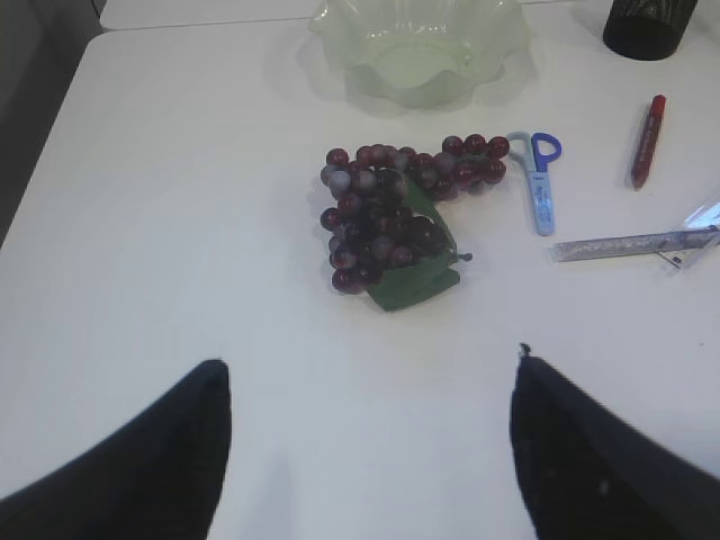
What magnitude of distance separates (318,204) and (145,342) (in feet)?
0.589

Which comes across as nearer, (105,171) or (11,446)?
(11,446)

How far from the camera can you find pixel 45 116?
122.4cm

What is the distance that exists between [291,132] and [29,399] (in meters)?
0.317

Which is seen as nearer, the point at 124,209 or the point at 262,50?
the point at 124,209

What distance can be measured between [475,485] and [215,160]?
36.1 centimetres

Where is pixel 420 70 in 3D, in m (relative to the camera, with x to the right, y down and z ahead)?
(0.064, -0.196, 0.601)

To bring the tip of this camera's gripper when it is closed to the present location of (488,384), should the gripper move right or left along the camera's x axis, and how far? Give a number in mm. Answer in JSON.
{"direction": "right", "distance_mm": 84}

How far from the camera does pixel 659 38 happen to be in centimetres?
58.3

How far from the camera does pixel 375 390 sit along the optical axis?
37.4cm

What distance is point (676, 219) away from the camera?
459 millimetres

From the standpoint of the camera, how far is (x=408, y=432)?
0.356 m

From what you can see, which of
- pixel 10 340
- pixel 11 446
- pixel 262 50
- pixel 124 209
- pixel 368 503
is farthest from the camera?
pixel 262 50

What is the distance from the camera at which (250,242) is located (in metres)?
0.460

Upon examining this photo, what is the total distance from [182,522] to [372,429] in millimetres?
277

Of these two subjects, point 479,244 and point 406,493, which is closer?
point 406,493

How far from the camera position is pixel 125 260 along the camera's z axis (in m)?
0.453

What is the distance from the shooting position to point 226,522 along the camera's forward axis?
328 mm

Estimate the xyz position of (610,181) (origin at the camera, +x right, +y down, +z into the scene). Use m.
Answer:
(0.219, -0.061, 0.489)

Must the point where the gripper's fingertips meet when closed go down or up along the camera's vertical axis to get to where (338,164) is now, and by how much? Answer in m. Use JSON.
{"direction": "up", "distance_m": 0.101}

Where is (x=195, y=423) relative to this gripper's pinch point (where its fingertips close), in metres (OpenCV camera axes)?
(-0.031, -0.002, -0.023)

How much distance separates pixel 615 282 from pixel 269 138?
33.5cm

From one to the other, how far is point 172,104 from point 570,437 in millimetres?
573

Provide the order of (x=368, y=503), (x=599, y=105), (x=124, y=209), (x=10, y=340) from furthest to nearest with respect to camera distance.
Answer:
(x=599, y=105) > (x=124, y=209) > (x=10, y=340) > (x=368, y=503)

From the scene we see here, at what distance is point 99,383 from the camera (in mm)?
386

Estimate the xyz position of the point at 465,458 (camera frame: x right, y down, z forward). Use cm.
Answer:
(6.5, 12.9, 34.5)

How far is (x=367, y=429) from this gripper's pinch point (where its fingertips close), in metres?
0.253
